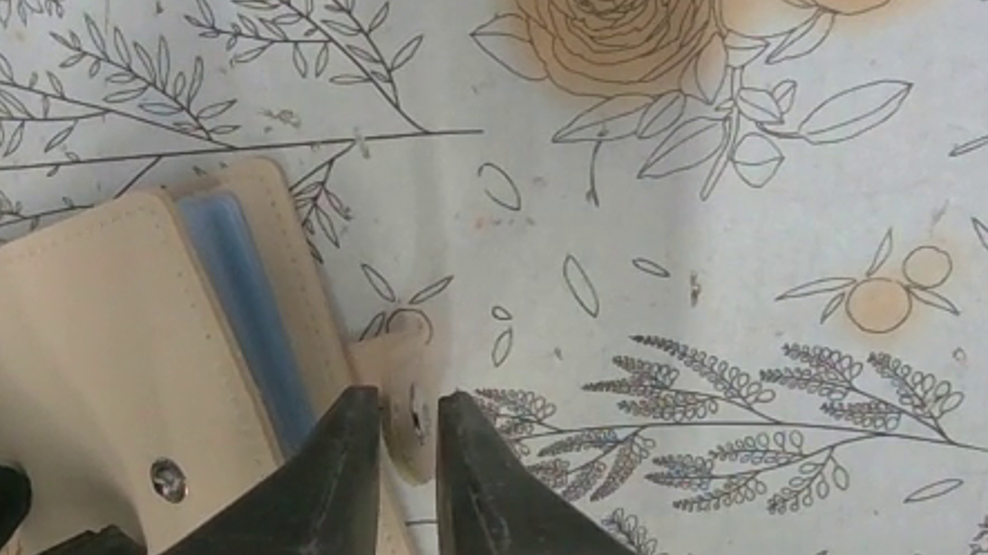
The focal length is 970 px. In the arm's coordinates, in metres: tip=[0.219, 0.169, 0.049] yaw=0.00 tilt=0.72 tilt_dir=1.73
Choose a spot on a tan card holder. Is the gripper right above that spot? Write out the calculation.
Tan card holder: at (83, 345)
Where the gripper would land: (442, 349)
Gap right in the picture ≈ -0.064 m
Gap up in the picture ≈ 0.005 m
Picture right, in the arm's axes = (cos(yaw), sin(yaw)) = (cos(0.00), sin(0.00)) = (1.000, 0.000)
Picture up, in the arm's axes = (-sin(yaw), cos(yaw)) = (0.000, 1.000)
Move = gap right * picture right + gap up * picture up = -0.064 * (1.000, 0.000) + 0.005 * (0.000, 1.000) = (-0.064, 0.005) m
Target = tip + move = (0.219, 0.169) + (-0.064, 0.005) = (0.155, 0.174) m
Distance to move = sqrt((-0.064)^2 + 0.005^2) = 0.064 m
Lined up (within 0.02 m)? 0.064 >= 0.02, so no
